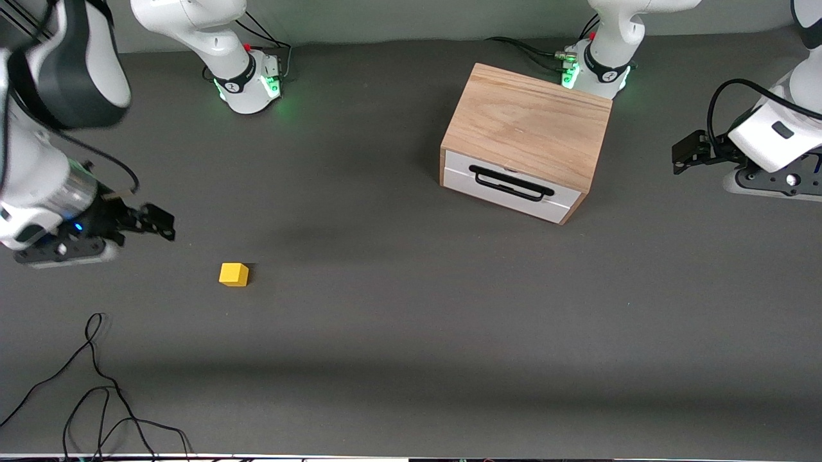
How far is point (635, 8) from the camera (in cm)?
93.4
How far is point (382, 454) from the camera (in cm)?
93.1
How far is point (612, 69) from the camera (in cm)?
110.1
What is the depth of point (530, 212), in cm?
108.1
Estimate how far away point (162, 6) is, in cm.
92.6
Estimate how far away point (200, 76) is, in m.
1.307
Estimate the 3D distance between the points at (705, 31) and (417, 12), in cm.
89.4
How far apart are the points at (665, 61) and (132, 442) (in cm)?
175.1
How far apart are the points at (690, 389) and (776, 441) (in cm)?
18.8
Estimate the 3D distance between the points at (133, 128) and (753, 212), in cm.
175.6
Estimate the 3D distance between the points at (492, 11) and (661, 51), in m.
0.536
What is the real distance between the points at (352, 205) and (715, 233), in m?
0.943
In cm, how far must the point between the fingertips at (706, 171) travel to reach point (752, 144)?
21.2
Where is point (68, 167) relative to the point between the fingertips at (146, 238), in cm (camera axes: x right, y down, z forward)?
3.0, -9.3, -20.4
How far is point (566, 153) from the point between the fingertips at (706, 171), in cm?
31.8
